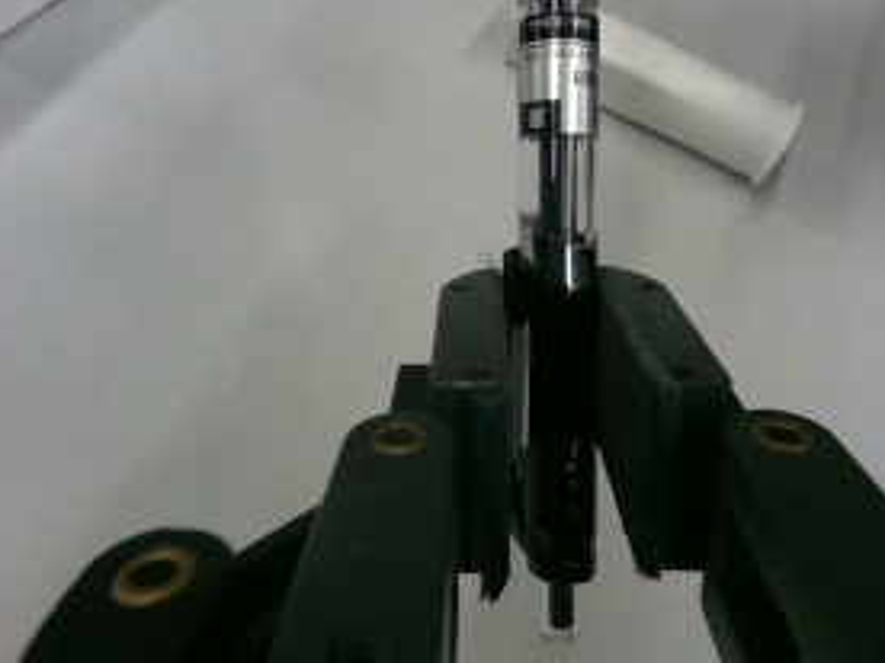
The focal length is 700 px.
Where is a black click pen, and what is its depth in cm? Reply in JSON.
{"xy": [549, 270], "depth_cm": 8.7}
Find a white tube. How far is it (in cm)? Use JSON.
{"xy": [662, 88], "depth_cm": 20.3}
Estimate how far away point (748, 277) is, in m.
0.203
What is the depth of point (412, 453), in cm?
6.4
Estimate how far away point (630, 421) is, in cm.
7.8
